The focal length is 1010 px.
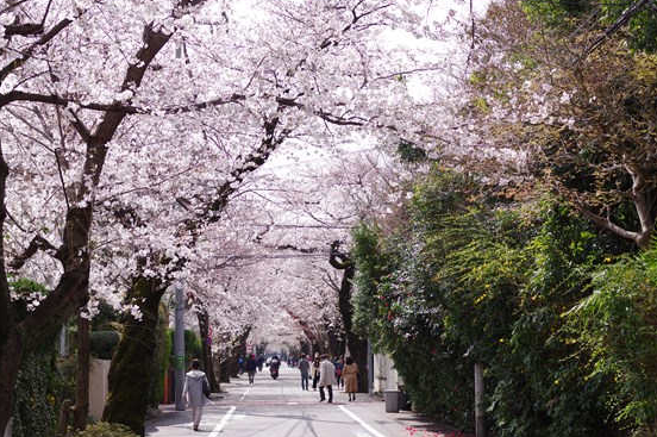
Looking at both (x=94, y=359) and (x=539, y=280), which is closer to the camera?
(x=539, y=280)

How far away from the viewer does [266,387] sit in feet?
198

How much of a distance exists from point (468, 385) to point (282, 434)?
176 inches

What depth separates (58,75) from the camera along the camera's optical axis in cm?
1216

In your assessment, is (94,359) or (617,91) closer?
(617,91)

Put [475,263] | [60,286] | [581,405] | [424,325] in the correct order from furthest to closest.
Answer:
[424,325] > [475,263] > [581,405] > [60,286]

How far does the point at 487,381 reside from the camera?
21138 millimetres

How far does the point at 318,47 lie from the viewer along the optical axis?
1407cm

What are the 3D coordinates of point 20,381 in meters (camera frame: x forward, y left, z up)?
(15.91, 4.87, -2.58)

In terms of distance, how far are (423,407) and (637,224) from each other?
1510 cm

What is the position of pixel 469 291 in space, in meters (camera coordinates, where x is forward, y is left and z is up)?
(18.91, -2.65, -1.37)

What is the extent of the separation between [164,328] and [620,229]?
22176 millimetres

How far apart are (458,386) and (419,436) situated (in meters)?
1.63

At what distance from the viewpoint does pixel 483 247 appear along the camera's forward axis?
18.0 meters

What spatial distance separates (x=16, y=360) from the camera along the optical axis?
10918 millimetres

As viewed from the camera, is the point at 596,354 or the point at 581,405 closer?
the point at 596,354

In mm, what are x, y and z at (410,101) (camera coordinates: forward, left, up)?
(14518, -1175, 1681)

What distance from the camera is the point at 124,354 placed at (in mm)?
20848

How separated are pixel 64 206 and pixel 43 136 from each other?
4.21 ft

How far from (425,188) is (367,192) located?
16.2 m

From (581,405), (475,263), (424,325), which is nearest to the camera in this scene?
(581,405)

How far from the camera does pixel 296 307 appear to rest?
223 ft

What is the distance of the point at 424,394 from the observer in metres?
28.0
